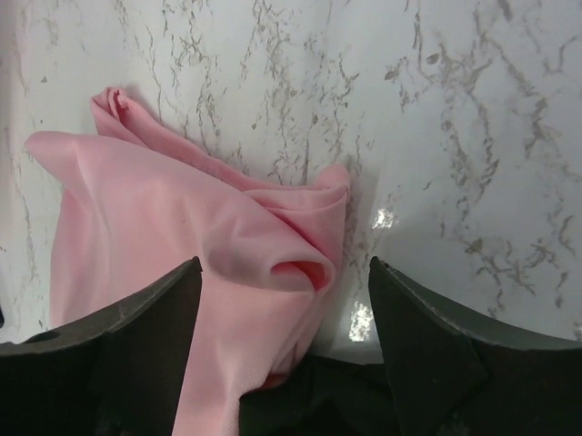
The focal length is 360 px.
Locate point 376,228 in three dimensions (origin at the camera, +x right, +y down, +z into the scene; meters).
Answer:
(0.037, 0.004, 0.152)

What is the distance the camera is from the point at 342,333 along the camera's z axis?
166mm

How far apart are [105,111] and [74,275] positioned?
120 millimetres

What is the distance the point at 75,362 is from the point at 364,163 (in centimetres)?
12.5

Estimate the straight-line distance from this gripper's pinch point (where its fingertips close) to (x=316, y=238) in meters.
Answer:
0.02

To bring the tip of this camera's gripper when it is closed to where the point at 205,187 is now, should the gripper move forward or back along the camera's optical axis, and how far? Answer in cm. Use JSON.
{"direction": "forward", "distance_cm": 2.3}

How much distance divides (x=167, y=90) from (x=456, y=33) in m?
0.17

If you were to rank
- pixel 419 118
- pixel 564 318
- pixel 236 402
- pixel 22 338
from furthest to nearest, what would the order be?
pixel 22 338 > pixel 236 402 > pixel 419 118 > pixel 564 318

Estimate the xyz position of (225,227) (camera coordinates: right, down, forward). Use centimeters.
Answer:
(-2.9, 0.4, 16.2)

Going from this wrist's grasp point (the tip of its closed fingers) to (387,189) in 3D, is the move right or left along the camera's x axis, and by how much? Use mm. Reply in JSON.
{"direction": "right", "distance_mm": 43}

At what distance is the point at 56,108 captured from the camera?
0.31 meters

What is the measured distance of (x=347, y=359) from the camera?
16.5 centimetres

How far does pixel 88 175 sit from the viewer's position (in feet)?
0.70

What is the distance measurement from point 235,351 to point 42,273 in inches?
11.94

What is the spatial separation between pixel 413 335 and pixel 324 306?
70 mm

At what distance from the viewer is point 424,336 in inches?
3.58

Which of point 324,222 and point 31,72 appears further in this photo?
point 31,72

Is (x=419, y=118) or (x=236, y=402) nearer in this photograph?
(x=419, y=118)

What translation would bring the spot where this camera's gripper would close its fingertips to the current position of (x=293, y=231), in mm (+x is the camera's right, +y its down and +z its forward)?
(4, -15, 7)

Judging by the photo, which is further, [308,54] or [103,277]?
[103,277]

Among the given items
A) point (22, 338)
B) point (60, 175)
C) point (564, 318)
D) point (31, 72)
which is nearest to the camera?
point (564, 318)

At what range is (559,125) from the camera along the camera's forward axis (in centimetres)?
11.3

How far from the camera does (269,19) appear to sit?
17.4cm

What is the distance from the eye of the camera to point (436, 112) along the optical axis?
5.28 inches

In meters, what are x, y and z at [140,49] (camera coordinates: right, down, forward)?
(-0.100, -0.114, 0.236)

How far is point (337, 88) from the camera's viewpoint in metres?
0.16

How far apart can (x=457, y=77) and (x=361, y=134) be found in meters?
0.04
